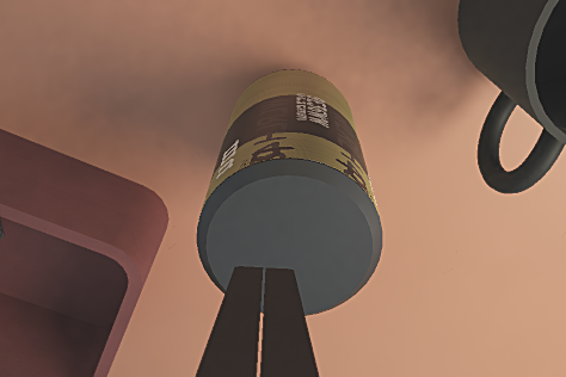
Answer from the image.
Identify the one nearer the gripper fingertips: the bin at (26, 279) or the can at (293, 192). The can.
In the gripper's frame of reference, is point (57, 87) up or down from the jaws' axis, and how much? Up: 5mm.
Nearest to the fingers out of point (111, 280) and point (180, 109)? Point (180, 109).
In the direction the gripper is pointing, how far off is point (57, 87)? 171mm.
Should the TCP slide left or right to align with point (57, 87)? Left.
